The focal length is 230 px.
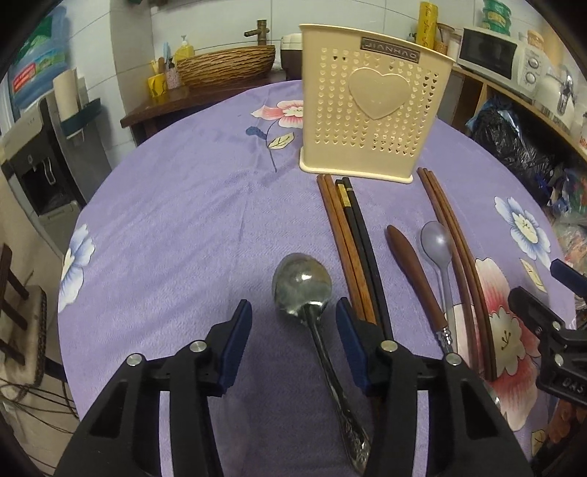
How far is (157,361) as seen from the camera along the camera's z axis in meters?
0.067

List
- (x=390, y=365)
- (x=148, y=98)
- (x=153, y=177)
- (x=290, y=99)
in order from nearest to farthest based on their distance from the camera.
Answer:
(x=390, y=365) < (x=153, y=177) < (x=290, y=99) < (x=148, y=98)

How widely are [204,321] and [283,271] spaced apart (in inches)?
2.38

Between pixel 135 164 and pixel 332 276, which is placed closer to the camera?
pixel 332 276

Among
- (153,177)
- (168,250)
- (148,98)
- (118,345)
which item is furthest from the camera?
(148,98)

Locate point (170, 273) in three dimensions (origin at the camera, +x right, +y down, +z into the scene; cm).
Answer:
(-9.3, 2.0, 15.0)

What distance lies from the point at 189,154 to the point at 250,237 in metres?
0.180

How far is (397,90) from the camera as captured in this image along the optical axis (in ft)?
0.482

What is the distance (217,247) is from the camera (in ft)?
0.544

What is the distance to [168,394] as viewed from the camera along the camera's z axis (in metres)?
0.095

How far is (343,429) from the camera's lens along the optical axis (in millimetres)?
91

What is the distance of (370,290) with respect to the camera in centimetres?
14.1

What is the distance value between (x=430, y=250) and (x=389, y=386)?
0.137 meters

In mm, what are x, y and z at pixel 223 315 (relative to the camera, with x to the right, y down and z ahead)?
(-45, 43, 133)

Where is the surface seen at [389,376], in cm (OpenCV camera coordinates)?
(3.2, 4.4, 6.2)

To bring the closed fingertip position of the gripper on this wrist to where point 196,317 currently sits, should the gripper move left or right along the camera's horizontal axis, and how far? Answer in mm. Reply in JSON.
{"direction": "left", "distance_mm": 63}

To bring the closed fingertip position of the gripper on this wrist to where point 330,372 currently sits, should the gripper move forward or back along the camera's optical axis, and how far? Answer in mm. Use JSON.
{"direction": "back", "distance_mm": 20}

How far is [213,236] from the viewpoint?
0.173m

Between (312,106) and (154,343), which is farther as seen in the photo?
(312,106)

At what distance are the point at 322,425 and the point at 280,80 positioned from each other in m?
0.862

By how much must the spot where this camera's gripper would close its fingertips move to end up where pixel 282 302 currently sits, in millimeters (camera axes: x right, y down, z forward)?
(-7, -1, 1)

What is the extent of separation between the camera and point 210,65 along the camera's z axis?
0.509 metres

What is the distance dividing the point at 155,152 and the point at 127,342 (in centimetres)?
28.1

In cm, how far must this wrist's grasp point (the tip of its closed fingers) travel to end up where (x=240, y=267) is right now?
5.0

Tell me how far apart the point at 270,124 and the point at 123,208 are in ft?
0.795

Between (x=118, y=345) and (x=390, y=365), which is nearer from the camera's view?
(x=390, y=365)

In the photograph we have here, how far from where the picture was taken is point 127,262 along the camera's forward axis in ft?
0.502
